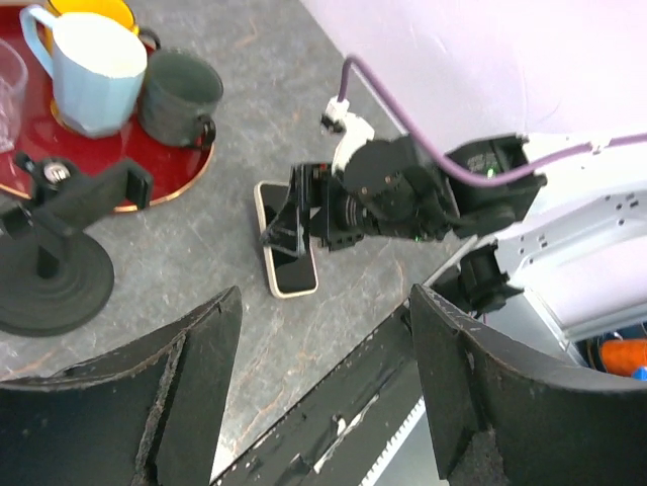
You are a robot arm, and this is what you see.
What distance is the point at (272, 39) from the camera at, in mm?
773 mm

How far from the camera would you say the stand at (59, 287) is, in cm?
36.2 cm

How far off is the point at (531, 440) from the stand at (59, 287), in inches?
16.2 in

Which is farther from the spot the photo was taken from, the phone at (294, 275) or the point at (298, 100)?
the point at (298, 100)

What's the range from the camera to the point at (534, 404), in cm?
6.1 cm

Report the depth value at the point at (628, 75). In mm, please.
637 mm

